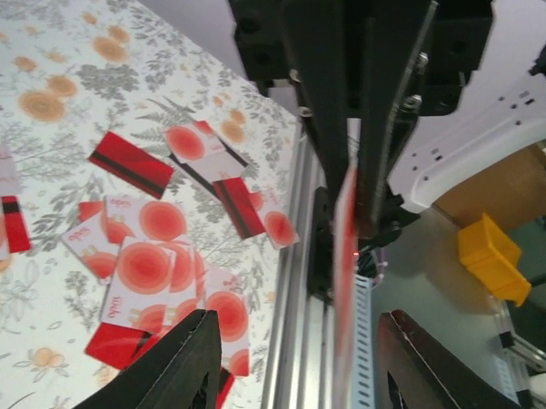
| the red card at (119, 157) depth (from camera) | 0.43 meters |
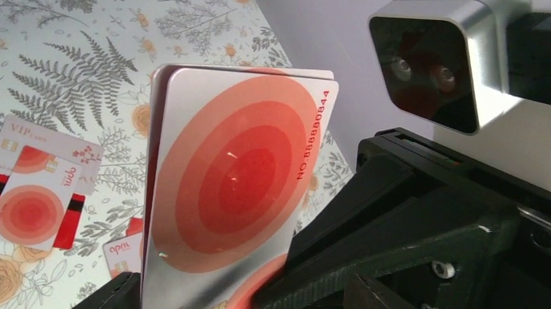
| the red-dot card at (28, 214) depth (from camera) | 0.31 meters |
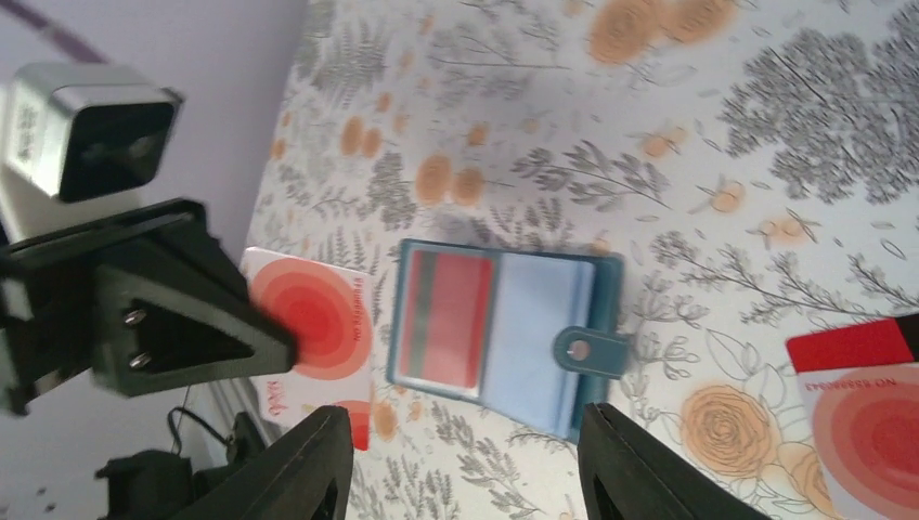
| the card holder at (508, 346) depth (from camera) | 0.28 meters |
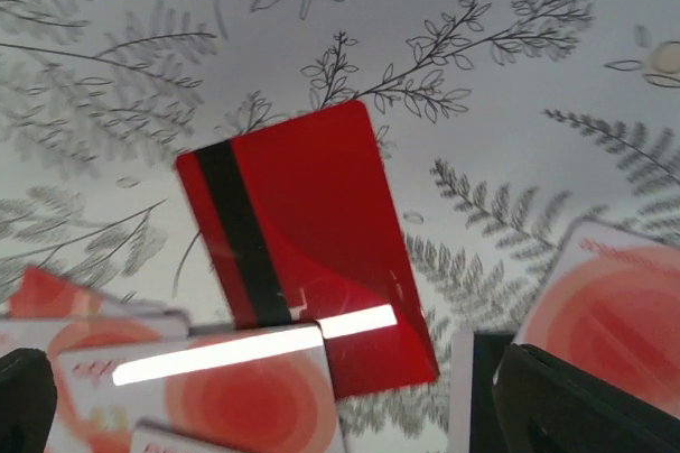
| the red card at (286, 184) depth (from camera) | 0.13 meters |
